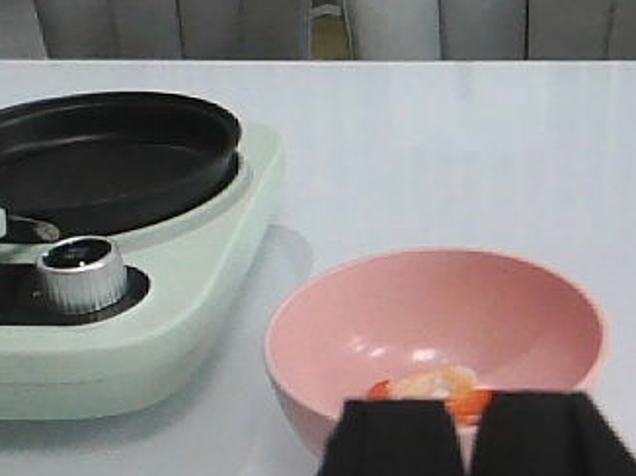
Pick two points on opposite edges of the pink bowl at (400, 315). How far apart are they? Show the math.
Actual span ≈ 13.1 cm
Edges: (269, 372), (586, 295)
Span in pixels = √((586 - 269)² + (372 - 295)²) = 326 px
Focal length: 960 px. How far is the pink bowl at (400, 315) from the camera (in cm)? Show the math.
Depth = focal length · actual span / span in pixels = 960 · 13.1 / 326 = 38.6 cm
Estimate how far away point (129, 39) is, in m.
1.762
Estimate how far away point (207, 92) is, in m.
0.824
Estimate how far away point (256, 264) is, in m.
0.540
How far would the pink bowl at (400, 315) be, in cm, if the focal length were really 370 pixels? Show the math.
Depth = focal length · actual span / span in pixels = 370 · 13.1 / 326 = 14.9 cm
